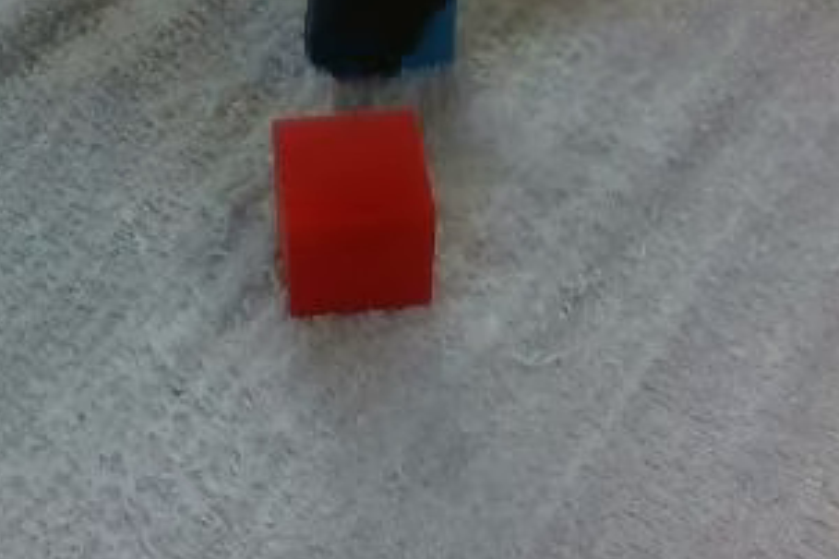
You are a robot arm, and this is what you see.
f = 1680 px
> How broad is the red cube? A rough figure will do.
Maybe 0.04 metres.
